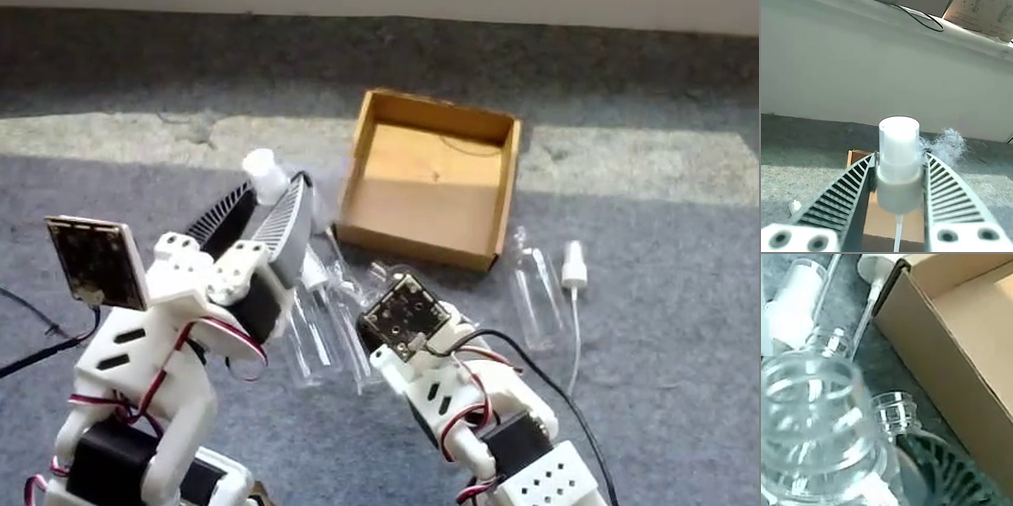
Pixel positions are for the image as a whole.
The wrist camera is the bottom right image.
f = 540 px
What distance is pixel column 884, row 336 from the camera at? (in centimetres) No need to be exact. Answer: 24cm
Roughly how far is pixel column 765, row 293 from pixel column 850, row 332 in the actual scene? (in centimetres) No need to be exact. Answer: 4cm
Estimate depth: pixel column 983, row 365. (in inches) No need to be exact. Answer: 10in
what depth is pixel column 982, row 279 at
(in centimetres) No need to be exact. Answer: 28cm
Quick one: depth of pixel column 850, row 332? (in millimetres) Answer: 240mm
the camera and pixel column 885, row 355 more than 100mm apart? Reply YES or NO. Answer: YES
